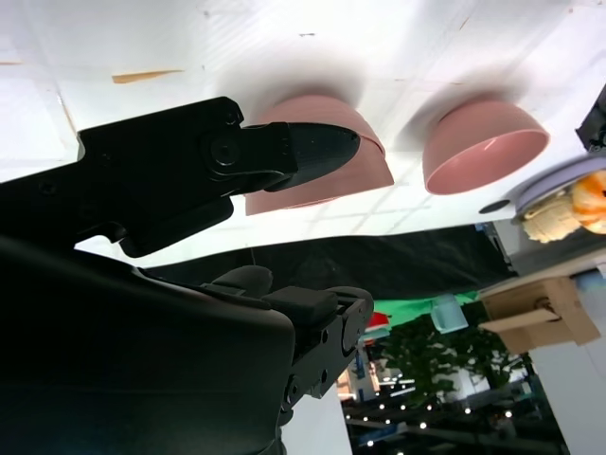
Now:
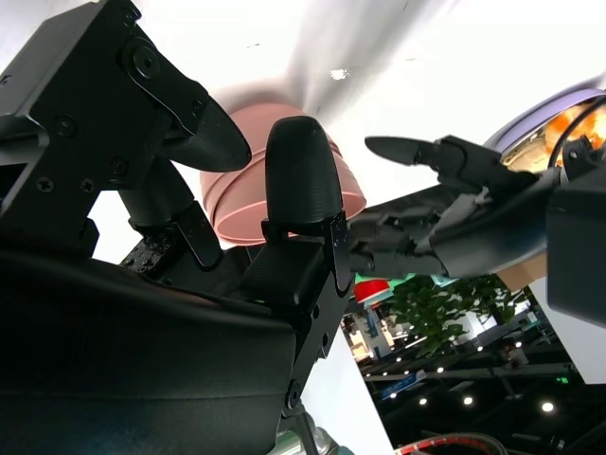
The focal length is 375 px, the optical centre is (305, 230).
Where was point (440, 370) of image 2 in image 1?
[423, 425]
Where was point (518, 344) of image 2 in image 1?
[508, 414]
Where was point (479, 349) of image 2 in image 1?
[467, 411]
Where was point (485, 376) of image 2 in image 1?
[468, 442]
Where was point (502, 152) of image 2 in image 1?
[525, 203]
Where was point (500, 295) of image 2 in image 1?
[497, 358]
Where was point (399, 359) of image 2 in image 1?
[382, 406]
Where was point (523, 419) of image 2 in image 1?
out of view
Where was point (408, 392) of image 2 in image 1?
[386, 443]
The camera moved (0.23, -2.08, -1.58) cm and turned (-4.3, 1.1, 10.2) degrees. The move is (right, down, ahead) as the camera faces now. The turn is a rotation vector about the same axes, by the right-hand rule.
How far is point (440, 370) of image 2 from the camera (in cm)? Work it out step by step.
Same point in image 1: (423, 425)
Lens distortion: small
With the camera's turn undone = (423, 425) rotated by (4.3, -1.1, -10.2) degrees = (440, 368)
Disparity in y = 368 - 370 = -2 px, too small to triangulate
Depth ~ 520.2 cm
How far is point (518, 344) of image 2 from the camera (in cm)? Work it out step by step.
Same point in image 1: (508, 414)
Lens distortion: small
With the camera's turn undone = (508, 414) rotated by (4.3, -1.1, -10.2) degrees = (519, 343)
Disparity in x = 519 - 518 = 1 px, too small to triangulate
Depth ~ 494.2 cm
